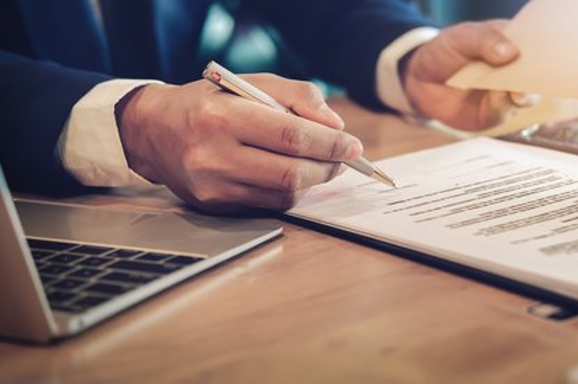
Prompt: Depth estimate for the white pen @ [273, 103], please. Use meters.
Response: 0.842 m

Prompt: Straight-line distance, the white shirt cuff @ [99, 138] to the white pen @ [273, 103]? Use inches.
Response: 5.3 in

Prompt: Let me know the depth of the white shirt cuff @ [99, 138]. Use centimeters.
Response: 89.6 cm

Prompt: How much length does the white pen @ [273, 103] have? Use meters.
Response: 0.136 m

